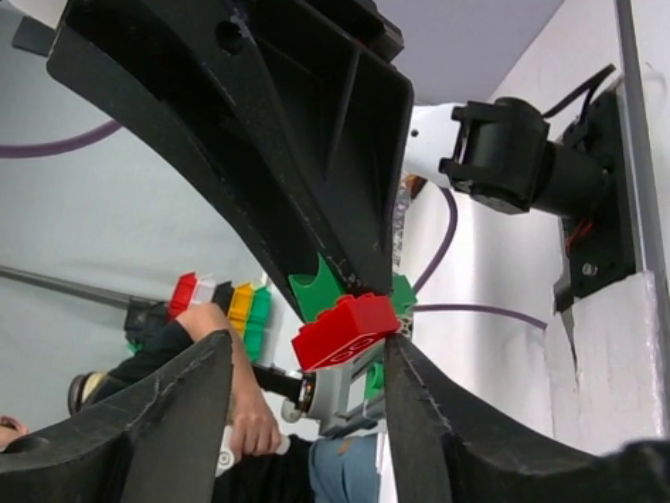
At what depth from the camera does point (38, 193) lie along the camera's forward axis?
2.547 m

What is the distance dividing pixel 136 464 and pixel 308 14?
136mm

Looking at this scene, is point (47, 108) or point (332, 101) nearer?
point (332, 101)

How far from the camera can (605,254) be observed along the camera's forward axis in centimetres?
47.8

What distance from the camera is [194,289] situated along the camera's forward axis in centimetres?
235.2

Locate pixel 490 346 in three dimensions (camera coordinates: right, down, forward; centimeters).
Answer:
(18.8, 11.5, 66.9)

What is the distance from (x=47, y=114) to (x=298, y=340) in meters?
2.874

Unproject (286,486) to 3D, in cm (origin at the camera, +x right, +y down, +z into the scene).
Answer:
(-9.5, 46.3, 107.4)

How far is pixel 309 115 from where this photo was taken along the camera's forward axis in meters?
0.170

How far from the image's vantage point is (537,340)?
1.893ft

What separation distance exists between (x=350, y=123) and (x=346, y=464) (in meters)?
0.938

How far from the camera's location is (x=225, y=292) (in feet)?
7.856

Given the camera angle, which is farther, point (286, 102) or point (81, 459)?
point (286, 102)

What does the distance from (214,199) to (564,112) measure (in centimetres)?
56.2

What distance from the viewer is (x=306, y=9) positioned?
0.540ft

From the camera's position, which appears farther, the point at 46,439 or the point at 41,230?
the point at 41,230

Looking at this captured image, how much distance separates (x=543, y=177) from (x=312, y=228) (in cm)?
39.2

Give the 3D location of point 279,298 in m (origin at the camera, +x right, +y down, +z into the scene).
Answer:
(-0.243, 0.206, 2.429)

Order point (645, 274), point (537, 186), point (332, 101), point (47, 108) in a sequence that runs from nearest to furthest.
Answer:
point (332, 101) → point (645, 274) → point (537, 186) → point (47, 108)

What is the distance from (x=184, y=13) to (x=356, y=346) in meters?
0.099

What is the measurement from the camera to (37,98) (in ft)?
8.569

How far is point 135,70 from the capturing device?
165 millimetres

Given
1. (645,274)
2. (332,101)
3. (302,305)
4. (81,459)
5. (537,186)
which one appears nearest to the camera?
(81,459)
